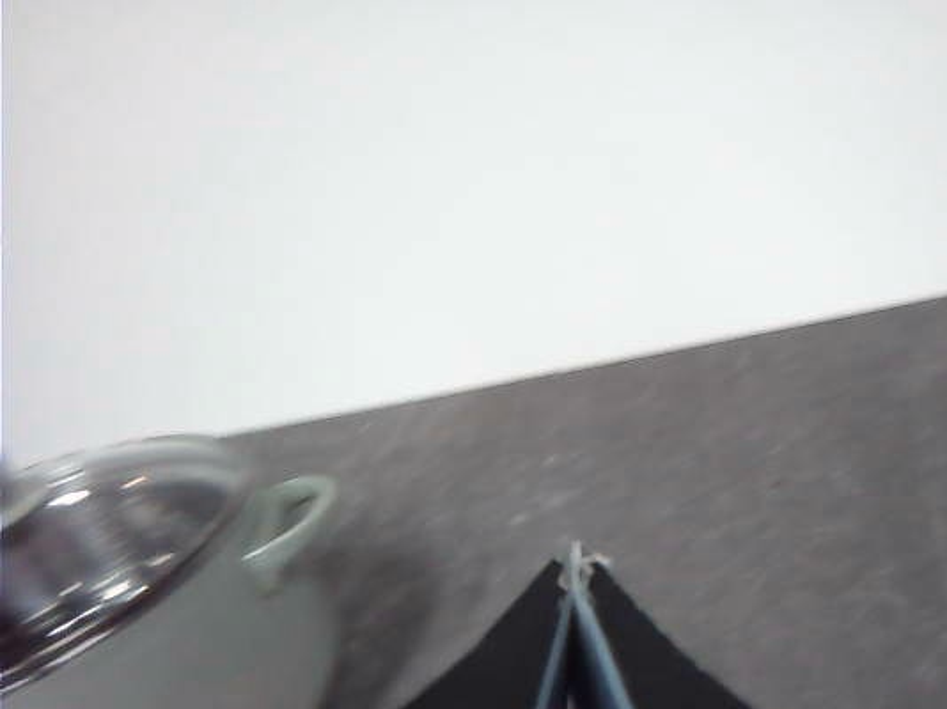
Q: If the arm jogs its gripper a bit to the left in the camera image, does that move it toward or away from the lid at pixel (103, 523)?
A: Toward
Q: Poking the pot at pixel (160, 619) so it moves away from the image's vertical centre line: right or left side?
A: Right
